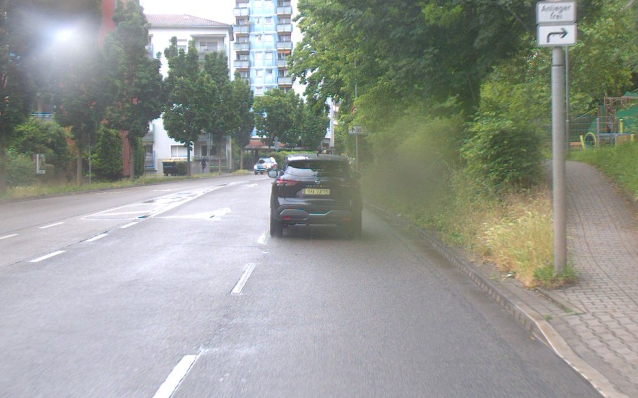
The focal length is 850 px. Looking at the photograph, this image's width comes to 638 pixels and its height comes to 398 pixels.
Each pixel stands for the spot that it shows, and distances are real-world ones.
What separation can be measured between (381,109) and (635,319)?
28.2m

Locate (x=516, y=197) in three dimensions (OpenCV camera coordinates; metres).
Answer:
(3.21, -0.02, 13.72)

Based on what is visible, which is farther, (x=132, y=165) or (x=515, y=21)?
(x=132, y=165)

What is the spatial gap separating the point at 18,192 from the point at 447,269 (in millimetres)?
29376

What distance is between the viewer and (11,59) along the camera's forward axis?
113 feet

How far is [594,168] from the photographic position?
1936cm

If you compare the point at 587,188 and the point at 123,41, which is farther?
the point at 123,41

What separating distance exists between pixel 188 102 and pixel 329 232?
5465cm

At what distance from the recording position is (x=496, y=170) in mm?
14551

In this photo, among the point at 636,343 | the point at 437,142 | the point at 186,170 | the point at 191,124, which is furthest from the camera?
the point at 186,170

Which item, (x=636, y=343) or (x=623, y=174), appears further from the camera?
(x=623, y=174)

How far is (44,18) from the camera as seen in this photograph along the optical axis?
1408 inches

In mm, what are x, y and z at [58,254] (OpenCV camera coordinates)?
(-4095, 829, 13740)

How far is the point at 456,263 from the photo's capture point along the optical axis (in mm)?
12646

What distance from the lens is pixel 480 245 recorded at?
12963mm

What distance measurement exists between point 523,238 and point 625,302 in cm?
292

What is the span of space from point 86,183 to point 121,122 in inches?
347

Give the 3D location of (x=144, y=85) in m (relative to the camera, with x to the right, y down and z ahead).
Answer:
(-10.90, -6.85, 53.88)

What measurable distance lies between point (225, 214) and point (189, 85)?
46967 mm

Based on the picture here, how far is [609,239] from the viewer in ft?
39.0

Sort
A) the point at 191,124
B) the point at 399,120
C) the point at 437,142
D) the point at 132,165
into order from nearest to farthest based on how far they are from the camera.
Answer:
1. the point at 437,142
2. the point at 399,120
3. the point at 132,165
4. the point at 191,124

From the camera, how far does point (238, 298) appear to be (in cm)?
928

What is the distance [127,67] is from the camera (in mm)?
54417
